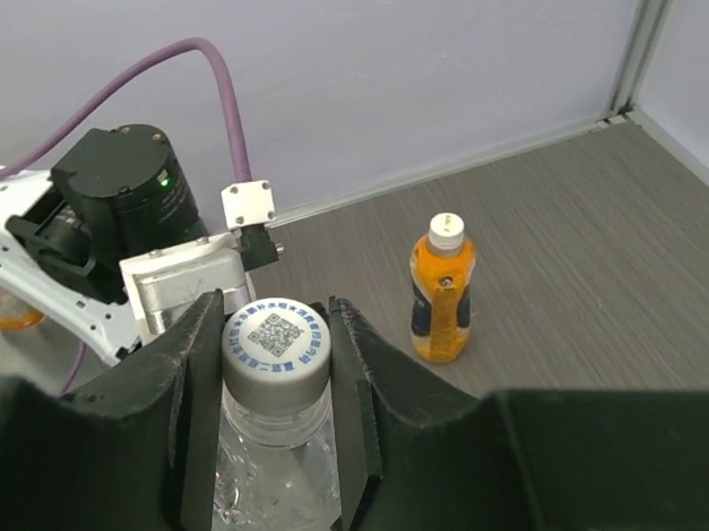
- Starting at the camera, which would the arm touch after the longer straight move, the white cap located at (277,340) or the orange bottle located at (443,252)?
- The orange bottle
- To tow the white cap located at (277,340) over to the orange bottle located at (443,252), which way should the robot drag it, left or right?
- Right
- If the white cap located at (277,340) and the orange bottle located at (443,252) swapped places, which way would the white cap located at (277,340) have to move across the image, left or right?
- Right
